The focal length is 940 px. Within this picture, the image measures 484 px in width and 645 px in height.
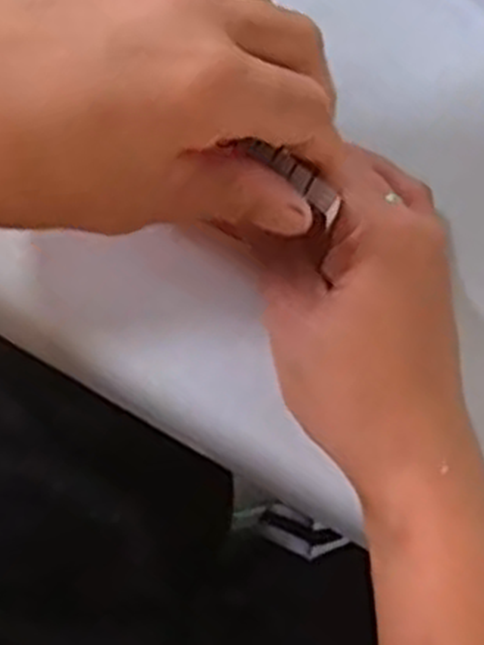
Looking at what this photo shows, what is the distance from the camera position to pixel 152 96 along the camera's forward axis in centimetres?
20.9

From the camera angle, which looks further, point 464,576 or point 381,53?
point 381,53

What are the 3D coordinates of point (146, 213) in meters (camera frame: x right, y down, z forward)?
(-0.024, -0.027, 0.236)

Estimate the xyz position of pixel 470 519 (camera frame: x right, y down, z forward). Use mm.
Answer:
(67, 57, 283)

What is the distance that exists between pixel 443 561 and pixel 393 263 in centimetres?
8.5

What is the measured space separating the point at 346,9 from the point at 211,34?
17.4cm

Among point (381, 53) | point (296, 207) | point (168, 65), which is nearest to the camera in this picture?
point (168, 65)

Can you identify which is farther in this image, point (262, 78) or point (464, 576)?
point (464, 576)

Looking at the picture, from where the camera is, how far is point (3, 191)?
0.693ft

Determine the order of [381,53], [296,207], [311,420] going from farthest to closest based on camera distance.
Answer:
1. [381,53]
2. [311,420]
3. [296,207]

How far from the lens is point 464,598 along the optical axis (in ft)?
0.90

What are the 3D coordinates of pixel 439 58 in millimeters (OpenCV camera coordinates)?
(79, -106, 364)

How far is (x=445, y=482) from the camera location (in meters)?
0.28

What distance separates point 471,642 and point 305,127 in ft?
0.49

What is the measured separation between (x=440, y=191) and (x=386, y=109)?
0.130 ft

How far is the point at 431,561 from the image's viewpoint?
0.913 feet

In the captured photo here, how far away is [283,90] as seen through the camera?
0.23m

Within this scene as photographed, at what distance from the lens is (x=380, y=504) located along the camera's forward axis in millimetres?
286

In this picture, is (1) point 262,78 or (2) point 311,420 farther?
(2) point 311,420

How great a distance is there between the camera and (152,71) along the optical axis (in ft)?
0.69

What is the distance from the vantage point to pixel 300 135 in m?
0.24
